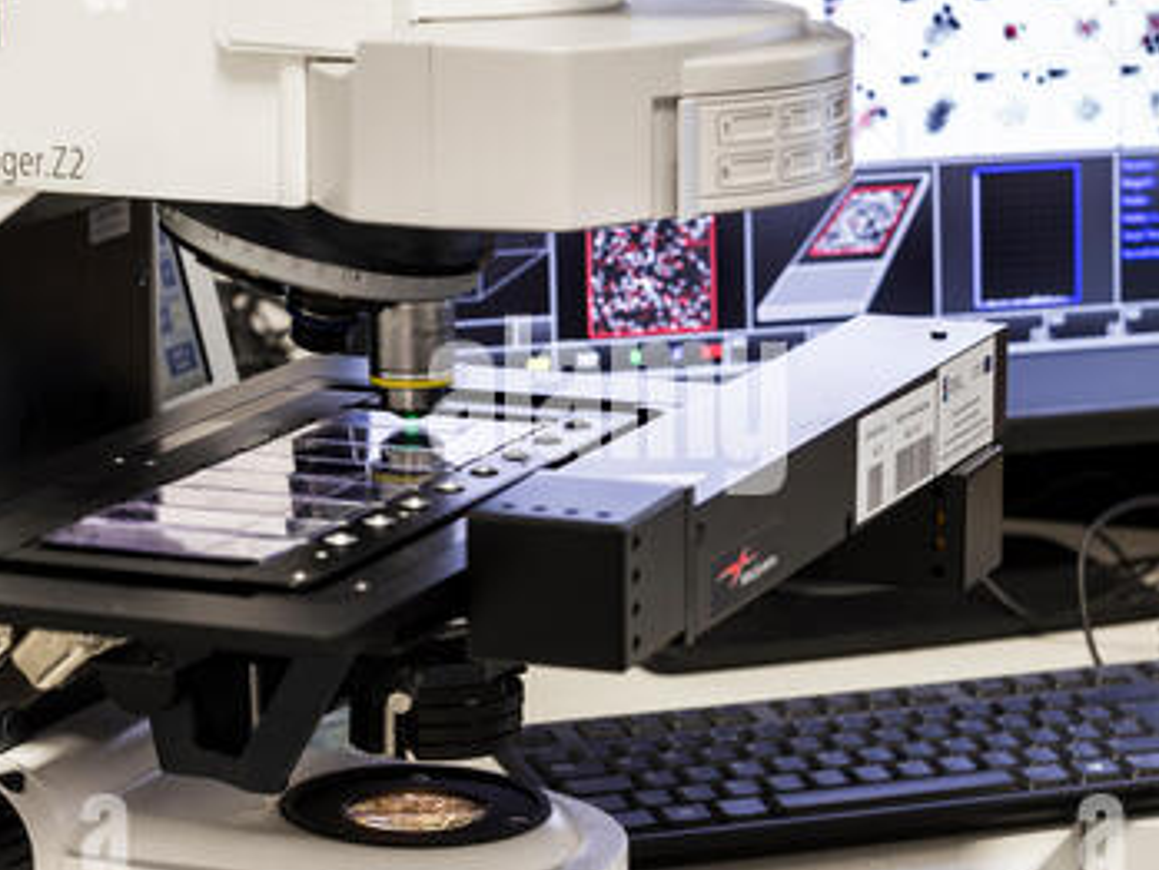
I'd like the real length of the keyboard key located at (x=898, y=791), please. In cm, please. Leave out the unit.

9.9

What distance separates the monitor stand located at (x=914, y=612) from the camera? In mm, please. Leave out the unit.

2084

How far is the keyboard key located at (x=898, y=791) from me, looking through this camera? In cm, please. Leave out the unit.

180.6

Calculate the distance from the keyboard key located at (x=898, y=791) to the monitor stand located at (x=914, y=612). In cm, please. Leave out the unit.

28.6

